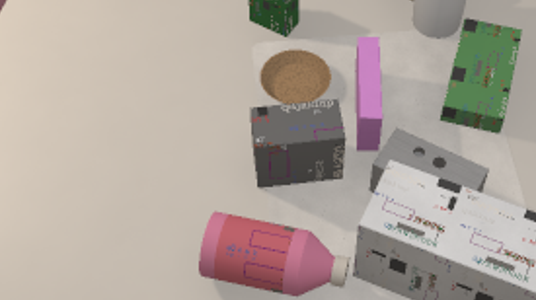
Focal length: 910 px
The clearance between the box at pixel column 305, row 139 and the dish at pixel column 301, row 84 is 4.5 cm.
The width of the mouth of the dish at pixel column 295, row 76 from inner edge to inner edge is 7.9 cm.
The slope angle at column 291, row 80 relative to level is 0°.
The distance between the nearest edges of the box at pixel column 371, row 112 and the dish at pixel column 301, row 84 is 2.9 cm.
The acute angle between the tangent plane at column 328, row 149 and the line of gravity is 1°.
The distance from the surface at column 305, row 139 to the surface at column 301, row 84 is 15.2 cm.
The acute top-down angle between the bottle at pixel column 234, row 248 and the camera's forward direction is 73°.
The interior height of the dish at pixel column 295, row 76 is 1.3 cm.
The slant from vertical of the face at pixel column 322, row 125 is 90°.
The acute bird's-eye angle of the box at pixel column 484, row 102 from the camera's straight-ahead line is 19°.
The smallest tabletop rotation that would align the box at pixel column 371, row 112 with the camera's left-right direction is 88°.
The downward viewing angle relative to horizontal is 55°.
